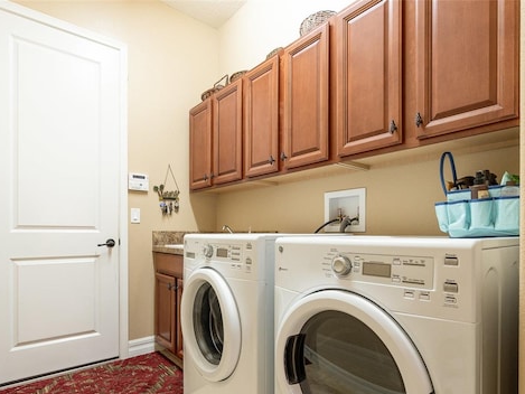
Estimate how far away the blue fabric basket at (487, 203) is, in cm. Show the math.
Edge pixels: (450, 152), (450, 237)
Actual size ≈ 27.9 cm
Size in the image = 237 - 152 = 85 px
Focal length ≈ 320 px
Depth = focal length × actual size / size in the image = 320 × 27.9 / 85 = 105.0 cm
